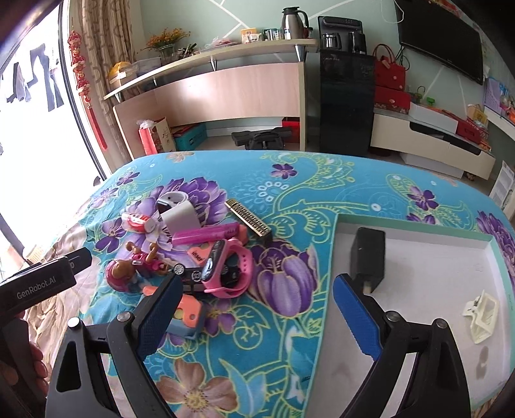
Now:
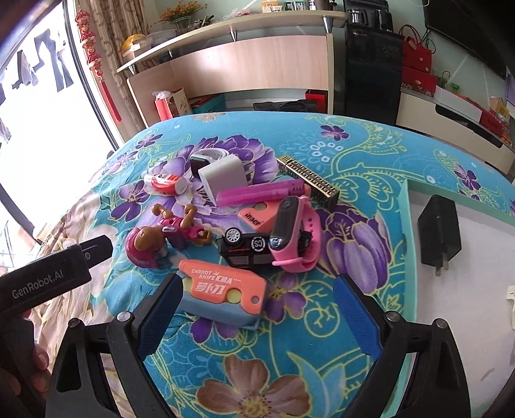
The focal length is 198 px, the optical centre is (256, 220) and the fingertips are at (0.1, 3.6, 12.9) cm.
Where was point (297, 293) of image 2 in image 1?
[229, 314]
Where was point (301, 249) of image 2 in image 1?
[230, 280]
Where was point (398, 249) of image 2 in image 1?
[326, 278]
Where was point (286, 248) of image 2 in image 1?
[210, 280]
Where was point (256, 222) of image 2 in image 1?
[199, 259]
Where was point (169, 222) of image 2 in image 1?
[138, 257]
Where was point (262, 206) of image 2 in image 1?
[206, 245]
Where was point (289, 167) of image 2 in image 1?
[233, 210]
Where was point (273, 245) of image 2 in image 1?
[203, 277]
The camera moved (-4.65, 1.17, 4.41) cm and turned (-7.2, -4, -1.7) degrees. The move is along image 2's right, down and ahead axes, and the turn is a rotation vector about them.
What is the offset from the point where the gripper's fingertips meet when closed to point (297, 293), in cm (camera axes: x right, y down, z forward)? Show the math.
Match in image 1: (229, 314)
Lens distortion: too large to triangulate
Depth by eye: about 14.0 cm
Right of the camera: about 3.1 cm
Down from the camera: about 5.5 cm
Offset = (right, down, depth) - fingertips = (3.1, 5.5, 14.0) - (0.1, 3.6, 12.9) = (3.0, 1.9, 1.1) cm
Is that point where the fingertips would close? no
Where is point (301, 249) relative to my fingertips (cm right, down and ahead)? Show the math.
Match in image 1: (230, 280)
Lens distortion: small
Corrected for the turn = (230, 280) rotated by (7.2, 4, 1.7) degrees = (243, 253)
Disparity in x = 243 - 301 = -58 px
Pixels from centre = 243 - 256 = -13 px
Depth = (focal length * move right - pixels from centre * move ahead) / disparity = (198 * (-4.65) - (-13) * 4.41) / (-58) = (-920.7 - (-57.33)) / (-58) = -863.37 / (-58) = 14.9 cm
Right of the camera = (x - centre x) * depth / focal length = (301 - 256) * 14.9 / 198 = 3.4 cm
Down from the camera = (y - centre y) * depth / focal length = (249 - 220) * 14.9 / 198 = 2.2 cm
Offset = (right, down, depth) - fingertips = (3.4, 2.2, 14.9) - (0.1, 3.6, 12.9) = (3.3, -1.4, 2.0) cm
Is that point where the fingertips would close? no
